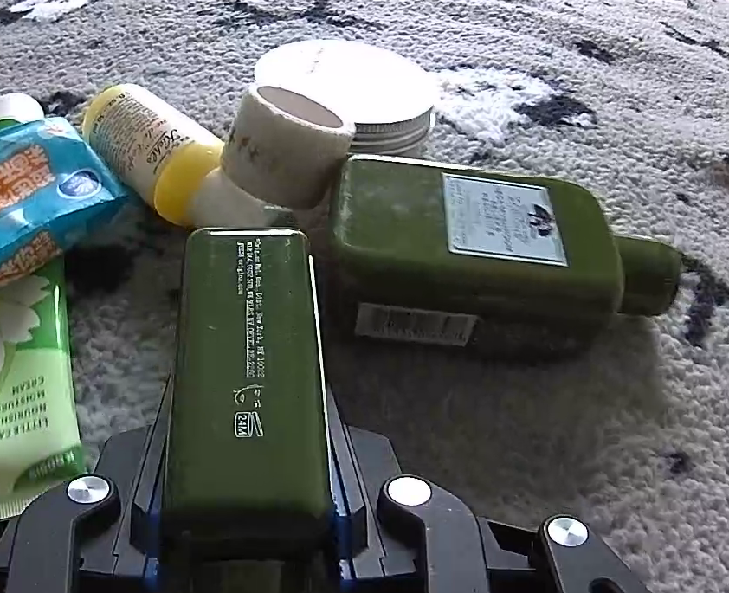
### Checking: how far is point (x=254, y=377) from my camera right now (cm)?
9 centimeters

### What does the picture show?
A gripper holds a dark green bottle above a grey patterned carpet, with another green bottle, a round white-topped container, a yellow bottle, a green tube and a blue packet nearby.

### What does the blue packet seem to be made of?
Thin, shiny plastic

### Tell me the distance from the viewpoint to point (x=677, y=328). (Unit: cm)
16 centimeters

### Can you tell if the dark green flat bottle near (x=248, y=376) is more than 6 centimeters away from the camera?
yep

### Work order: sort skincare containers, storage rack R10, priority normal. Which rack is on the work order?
The work order lists storage rack R10.

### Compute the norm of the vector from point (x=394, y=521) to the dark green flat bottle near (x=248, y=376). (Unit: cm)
3 centimeters

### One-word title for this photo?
Toiletries

